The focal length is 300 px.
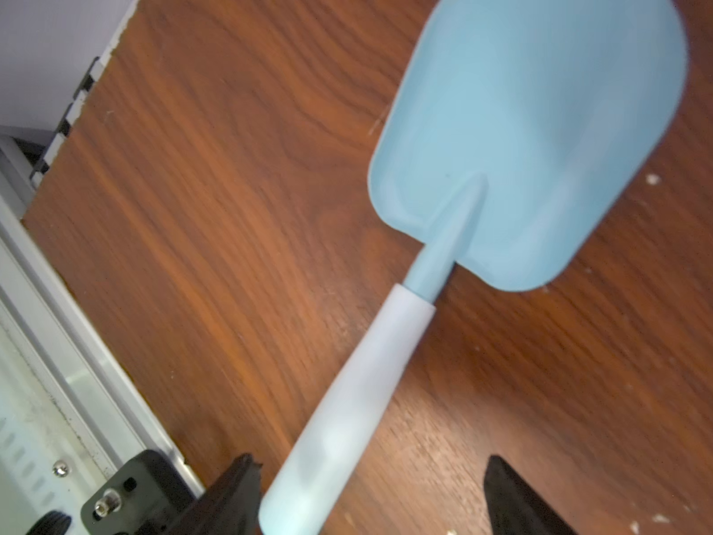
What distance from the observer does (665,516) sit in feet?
0.319

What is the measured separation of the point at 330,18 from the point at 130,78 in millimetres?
109

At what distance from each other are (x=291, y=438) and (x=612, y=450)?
0.433 feet

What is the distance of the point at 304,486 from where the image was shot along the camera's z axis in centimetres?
10.7

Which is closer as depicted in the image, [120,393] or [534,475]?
[534,475]

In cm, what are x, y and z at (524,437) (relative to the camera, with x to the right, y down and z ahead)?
(6.5, 6.1, 10.9)

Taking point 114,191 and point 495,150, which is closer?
point 495,150

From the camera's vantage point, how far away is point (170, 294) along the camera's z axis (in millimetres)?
162

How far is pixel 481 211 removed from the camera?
0.109 meters

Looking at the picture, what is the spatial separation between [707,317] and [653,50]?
8.0 centimetres

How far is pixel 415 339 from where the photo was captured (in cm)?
11.0

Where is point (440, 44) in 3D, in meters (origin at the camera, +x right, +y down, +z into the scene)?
(0.030, -0.072, 0.109)

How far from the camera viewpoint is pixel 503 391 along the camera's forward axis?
0.111m

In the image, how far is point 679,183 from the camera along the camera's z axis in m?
0.095

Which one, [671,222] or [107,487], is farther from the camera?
[107,487]

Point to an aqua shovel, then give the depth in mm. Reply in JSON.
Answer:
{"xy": [507, 153], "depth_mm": 107}

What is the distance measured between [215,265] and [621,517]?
7.70 inches

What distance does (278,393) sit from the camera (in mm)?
143
